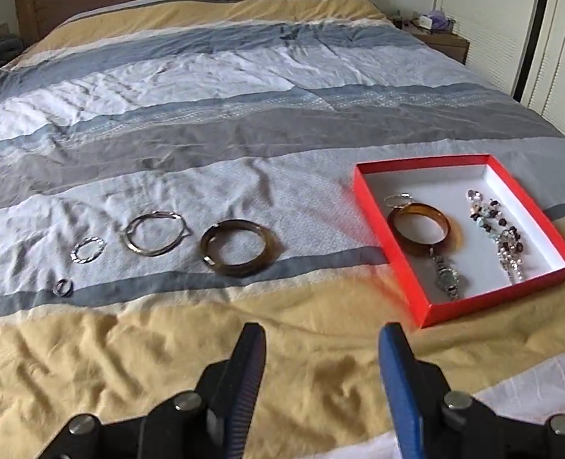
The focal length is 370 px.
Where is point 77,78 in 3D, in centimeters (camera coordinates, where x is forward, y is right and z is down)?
(84.2, -58.4, -41.8)

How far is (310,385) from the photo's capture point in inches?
10.26

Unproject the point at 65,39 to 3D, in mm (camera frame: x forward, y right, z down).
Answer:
(1130, -897, -757)

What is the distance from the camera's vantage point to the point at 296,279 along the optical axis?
1.126 ft

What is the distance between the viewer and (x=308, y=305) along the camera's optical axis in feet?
1.059

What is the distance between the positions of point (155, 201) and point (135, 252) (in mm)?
88

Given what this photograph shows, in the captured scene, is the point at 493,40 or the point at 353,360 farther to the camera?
the point at 493,40

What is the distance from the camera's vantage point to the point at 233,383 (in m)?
0.085

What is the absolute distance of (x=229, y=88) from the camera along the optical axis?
2.303 feet

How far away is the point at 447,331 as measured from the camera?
0.286 meters

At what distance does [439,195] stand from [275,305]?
0.837ft

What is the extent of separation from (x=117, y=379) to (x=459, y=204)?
42.1 cm

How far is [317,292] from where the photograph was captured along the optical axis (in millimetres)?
332

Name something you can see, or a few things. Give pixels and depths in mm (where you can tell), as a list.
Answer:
- silver hoop (155, 232)
- watch (447, 277): 333 mm
- tiny ring (64, 287)
- beaded necklace (500, 229)
- red box (503, 297): 291 mm
- striped bedspread (210, 123): 579 mm

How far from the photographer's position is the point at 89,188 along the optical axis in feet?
1.486

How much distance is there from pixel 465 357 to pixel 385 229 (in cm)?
14.6

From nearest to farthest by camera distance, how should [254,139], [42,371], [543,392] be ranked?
[543,392]
[42,371]
[254,139]

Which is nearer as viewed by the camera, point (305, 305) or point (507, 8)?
point (305, 305)
